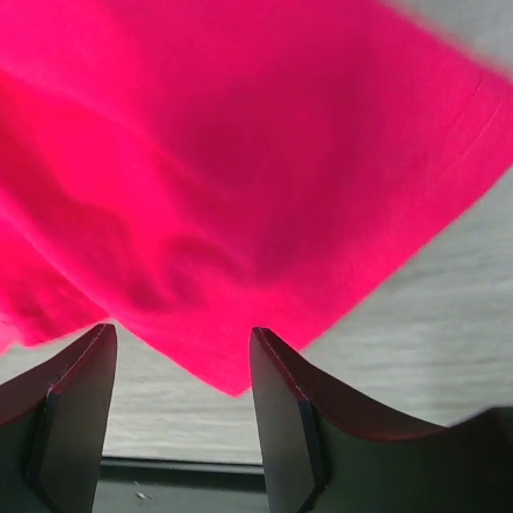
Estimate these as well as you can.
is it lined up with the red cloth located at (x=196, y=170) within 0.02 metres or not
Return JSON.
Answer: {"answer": false}
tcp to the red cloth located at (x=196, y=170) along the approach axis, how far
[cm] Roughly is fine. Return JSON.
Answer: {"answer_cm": 4}
